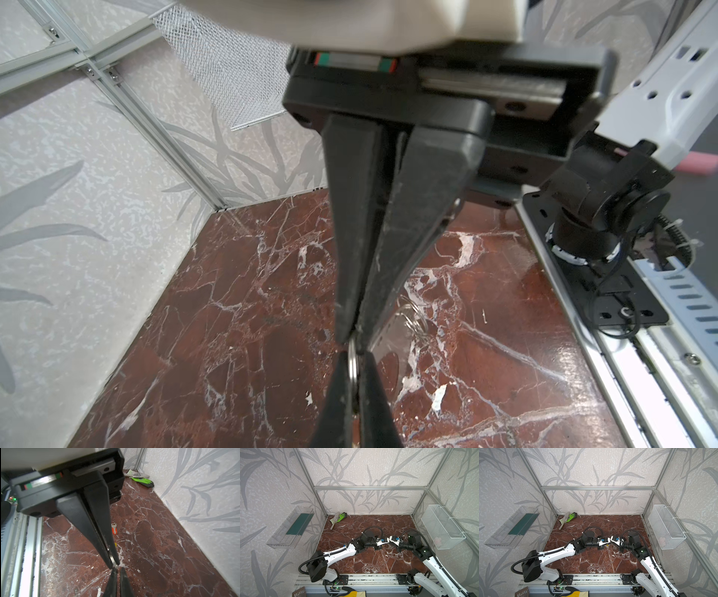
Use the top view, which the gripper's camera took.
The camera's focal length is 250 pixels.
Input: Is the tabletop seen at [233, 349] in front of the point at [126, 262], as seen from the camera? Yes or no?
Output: Yes
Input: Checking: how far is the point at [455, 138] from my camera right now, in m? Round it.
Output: 0.07 metres
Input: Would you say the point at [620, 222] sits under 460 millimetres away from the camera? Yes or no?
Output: Yes
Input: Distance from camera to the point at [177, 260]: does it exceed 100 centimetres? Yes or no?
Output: No
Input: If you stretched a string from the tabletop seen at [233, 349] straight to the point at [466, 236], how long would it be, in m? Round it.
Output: 0.40 metres
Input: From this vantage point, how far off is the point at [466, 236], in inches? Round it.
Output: 16 inches
